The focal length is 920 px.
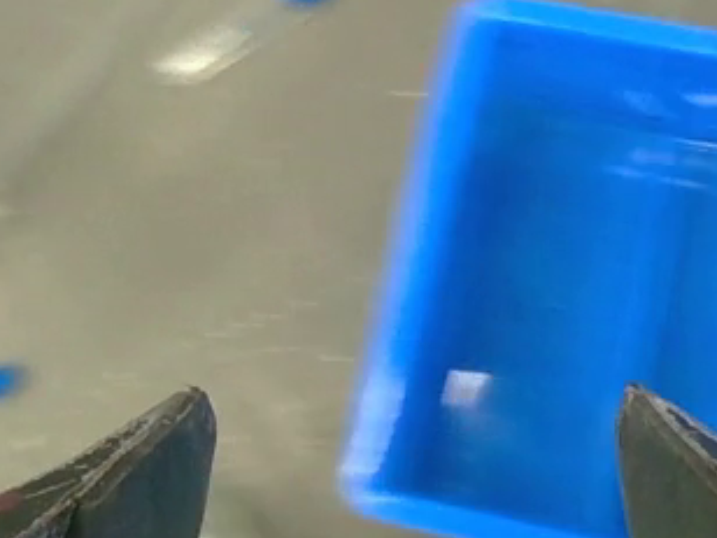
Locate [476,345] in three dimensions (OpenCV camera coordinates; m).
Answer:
(0.052, 0.034, 0.398)

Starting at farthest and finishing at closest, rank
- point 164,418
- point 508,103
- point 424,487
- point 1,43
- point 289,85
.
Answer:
point 1,43
point 289,85
point 508,103
point 424,487
point 164,418

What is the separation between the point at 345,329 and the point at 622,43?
172 mm

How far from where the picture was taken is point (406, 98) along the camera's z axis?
1.427 ft

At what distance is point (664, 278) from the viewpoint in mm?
389

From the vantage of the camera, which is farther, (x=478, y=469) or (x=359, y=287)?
(x=359, y=287)

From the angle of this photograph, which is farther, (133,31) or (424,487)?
(133,31)

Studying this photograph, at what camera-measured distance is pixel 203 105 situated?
0.452m

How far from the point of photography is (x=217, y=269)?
432 mm

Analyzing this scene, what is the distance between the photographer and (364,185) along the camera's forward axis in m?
0.429

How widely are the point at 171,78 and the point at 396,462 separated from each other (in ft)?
0.756

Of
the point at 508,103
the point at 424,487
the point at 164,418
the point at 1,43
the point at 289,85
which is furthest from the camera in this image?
the point at 1,43

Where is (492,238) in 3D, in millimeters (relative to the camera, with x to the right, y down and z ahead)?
(60, -13, 407)

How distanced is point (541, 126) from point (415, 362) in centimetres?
14.0

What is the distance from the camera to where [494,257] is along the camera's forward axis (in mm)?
405

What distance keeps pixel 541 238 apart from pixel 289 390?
0.431 feet

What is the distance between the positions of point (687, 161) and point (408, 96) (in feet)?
0.436

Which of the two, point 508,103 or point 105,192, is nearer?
point 508,103

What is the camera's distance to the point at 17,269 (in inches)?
17.70

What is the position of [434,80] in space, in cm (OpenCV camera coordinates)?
(3.6, -8.9, 43.5)

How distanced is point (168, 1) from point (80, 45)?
50 millimetres

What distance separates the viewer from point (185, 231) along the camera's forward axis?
0.439 m

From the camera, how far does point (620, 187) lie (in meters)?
0.402
